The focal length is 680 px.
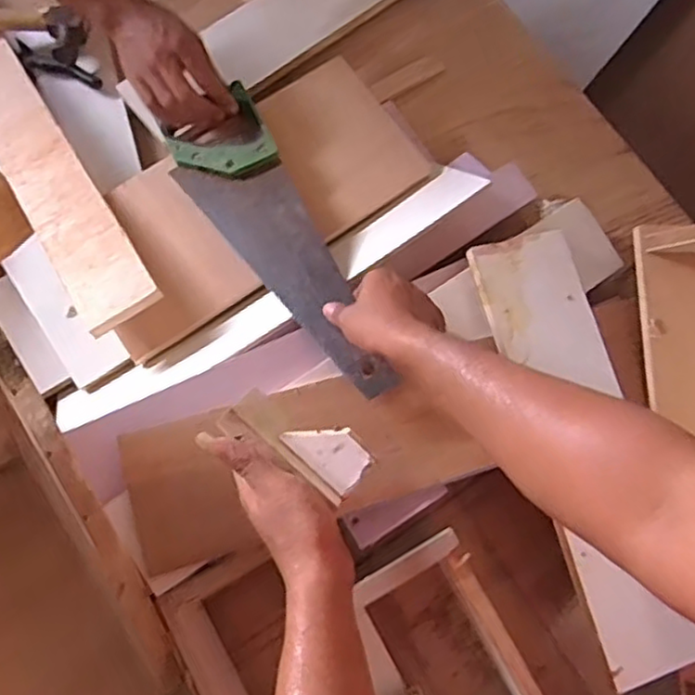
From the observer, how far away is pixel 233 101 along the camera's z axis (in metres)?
0.766

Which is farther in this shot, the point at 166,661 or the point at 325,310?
the point at 325,310

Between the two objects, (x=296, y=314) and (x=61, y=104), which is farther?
(x=61, y=104)

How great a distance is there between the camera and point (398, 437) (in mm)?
636

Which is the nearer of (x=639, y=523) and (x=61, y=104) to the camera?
(x=639, y=523)

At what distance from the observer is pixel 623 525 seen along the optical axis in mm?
412

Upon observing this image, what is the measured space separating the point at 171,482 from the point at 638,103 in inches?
50.81

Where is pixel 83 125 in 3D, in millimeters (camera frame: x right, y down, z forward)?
(-330, -278, 859)

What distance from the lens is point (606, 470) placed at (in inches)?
16.64

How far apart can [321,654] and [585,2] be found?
145.3 centimetres

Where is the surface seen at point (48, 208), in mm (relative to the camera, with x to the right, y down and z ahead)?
(-332, -155, 769)

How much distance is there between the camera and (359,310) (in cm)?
60.2

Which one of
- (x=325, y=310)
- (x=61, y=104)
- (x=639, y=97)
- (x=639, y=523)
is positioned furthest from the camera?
(x=639, y=97)

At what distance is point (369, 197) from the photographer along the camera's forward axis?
2.582 feet

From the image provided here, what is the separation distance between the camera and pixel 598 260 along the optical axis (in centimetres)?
73.6

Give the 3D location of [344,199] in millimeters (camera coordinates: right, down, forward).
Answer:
(-3, -173, 790)

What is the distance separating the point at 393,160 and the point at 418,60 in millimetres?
151

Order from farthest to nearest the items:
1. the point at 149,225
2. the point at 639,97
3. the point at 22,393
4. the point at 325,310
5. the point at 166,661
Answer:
the point at 639,97
the point at 149,225
the point at 325,310
the point at 166,661
the point at 22,393

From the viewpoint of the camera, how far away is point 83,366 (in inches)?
29.75

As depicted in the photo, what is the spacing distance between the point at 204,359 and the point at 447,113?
42.9 centimetres

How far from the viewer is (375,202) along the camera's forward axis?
0.786 metres

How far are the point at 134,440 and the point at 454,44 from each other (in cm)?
60.5

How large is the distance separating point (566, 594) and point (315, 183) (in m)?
0.524
